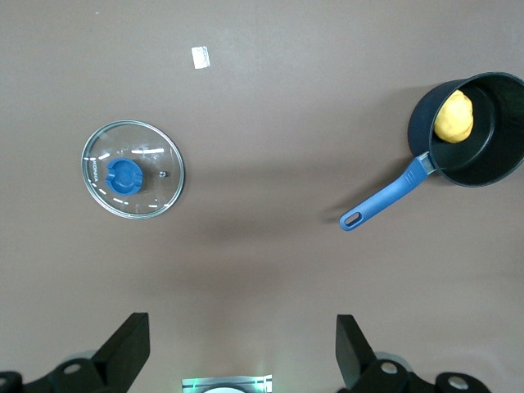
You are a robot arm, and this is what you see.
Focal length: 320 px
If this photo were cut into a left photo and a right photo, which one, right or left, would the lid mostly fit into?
Left
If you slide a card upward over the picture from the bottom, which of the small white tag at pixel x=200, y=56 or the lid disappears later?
The small white tag
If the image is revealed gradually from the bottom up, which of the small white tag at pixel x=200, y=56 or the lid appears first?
The lid
